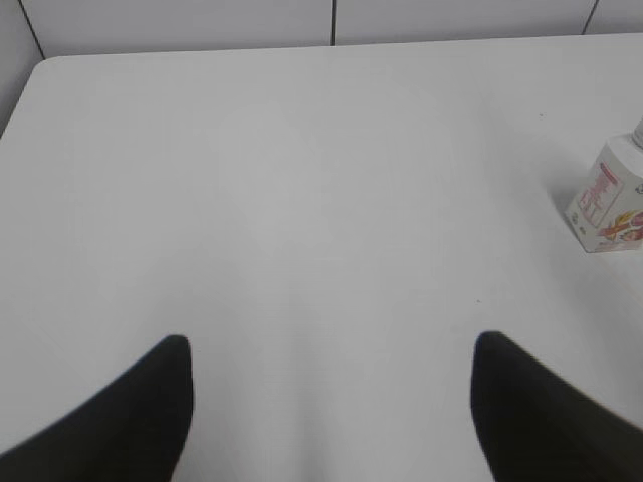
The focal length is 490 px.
farther from camera: point 114,257 or point 223,428?
A: point 223,428
B: point 114,257
B: point 114,257
Which one is closer to the lens, point 200,277 or point 458,90, in this image?
A: point 458,90
B: point 200,277
B: point 200,277
how about point 100,421, is it farther than 6.7in from the camera
A: Yes
B: No
B: No
